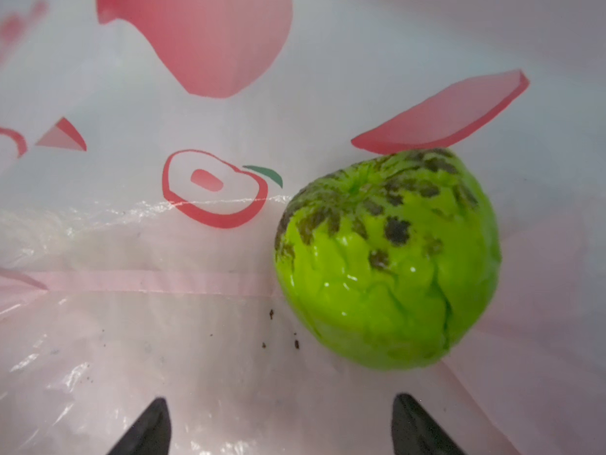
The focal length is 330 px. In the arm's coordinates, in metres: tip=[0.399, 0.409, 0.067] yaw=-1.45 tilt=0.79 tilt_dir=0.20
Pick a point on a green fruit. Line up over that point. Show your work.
Green fruit: at (387, 263)
Going straight down, the gripper lands at: (282, 382)
Offset right in the image ≈ 0.036 m
Offset up in the image ≈ 0.038 m
Image right, in the arm's axes = (cos(yaw), sin(yaw)) = (cos(-1.45), sin(-1.45)) = (0.121, -0.993)
Image up, in the arm's axes = (-sin(yaw), cos(yaw)) = (0.993, 0.121)
Move = offset right × image right + offset up × image up = 0.036 × (0.121, -0.993) + 0.038 × (0.993, 0.121) = (0.042, -0.031) m
New position = tip + move = (0.399, 0.409) + (0.042, -0.031) = (0.441, 0.378) m
Length of the move = √(0.042² + (-0.031)²) = 0.052 m
Lined up before moving (within 0.02 m)? 0.052 ≥ 0.02, so no
